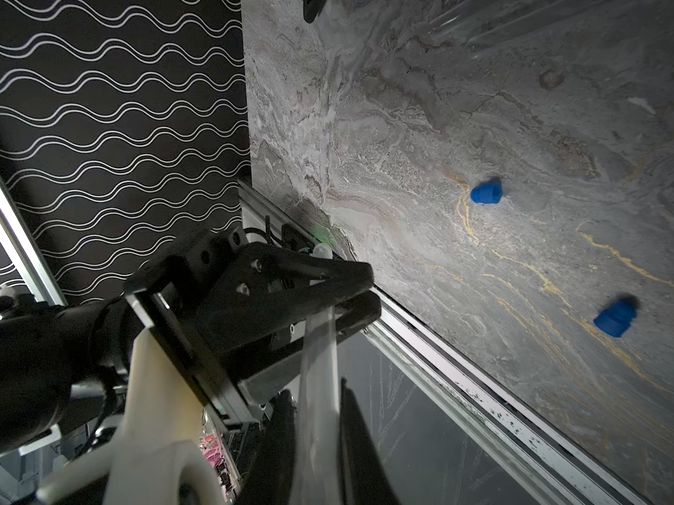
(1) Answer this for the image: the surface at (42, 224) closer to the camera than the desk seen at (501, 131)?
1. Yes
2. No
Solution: 2
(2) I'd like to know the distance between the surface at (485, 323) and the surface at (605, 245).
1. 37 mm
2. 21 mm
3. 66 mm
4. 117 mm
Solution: 4
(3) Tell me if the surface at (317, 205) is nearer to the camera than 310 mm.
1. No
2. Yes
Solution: 1
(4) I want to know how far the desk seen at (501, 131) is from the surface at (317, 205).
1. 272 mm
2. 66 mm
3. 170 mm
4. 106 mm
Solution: 1
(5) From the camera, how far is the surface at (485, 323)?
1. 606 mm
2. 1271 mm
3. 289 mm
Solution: 3
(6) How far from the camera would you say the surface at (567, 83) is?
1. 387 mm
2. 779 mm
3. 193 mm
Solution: 3
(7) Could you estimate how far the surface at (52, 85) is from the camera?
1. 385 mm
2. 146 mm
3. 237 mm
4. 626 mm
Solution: 1
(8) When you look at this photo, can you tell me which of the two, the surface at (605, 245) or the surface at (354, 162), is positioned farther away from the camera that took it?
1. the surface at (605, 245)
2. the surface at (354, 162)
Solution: 2
